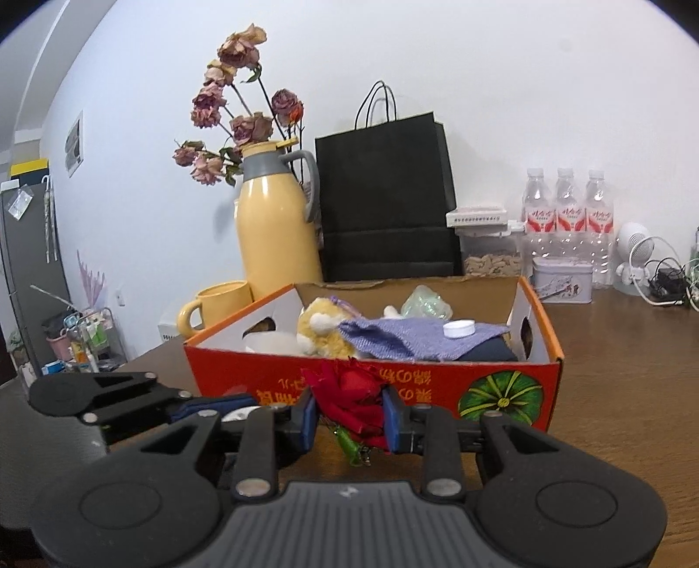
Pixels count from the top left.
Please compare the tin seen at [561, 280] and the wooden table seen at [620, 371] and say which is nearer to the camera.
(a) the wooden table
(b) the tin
(a) the wooden table

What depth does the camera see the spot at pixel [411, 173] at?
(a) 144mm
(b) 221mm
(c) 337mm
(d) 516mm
(d) 516mm

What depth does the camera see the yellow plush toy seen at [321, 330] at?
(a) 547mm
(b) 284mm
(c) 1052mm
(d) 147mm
(b) 284mm

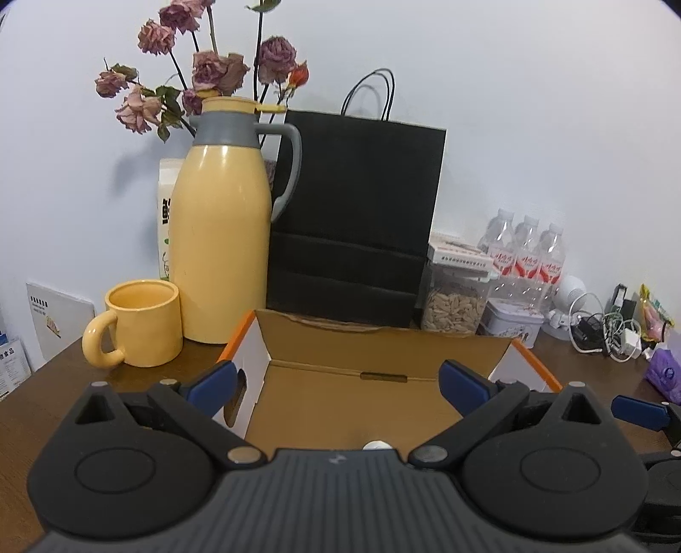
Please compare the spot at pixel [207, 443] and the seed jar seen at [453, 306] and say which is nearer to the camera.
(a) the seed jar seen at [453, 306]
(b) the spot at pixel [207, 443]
(b) the spot at pixel [207, 443]

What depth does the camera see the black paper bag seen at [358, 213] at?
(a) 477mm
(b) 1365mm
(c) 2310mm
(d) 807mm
(a) 477mm

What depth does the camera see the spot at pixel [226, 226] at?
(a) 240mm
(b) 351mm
(b) 351mm

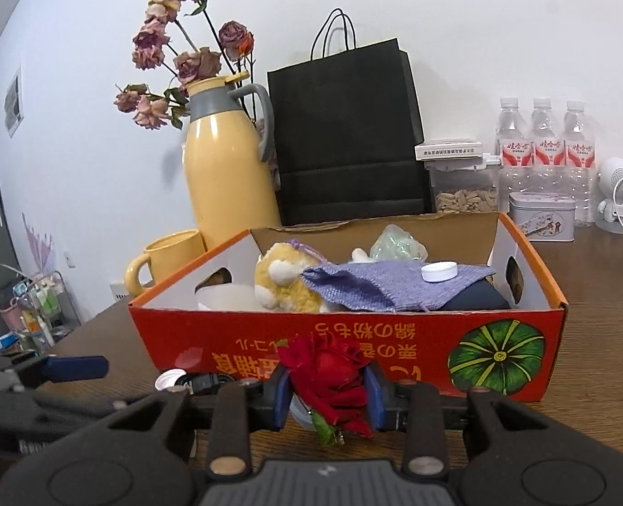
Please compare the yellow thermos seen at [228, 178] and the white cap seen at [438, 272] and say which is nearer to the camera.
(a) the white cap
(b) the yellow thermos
(a) the white cap

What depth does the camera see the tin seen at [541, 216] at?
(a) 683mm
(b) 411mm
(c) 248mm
(b) 411mm

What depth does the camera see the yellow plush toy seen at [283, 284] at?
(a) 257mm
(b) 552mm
(a) 257mm

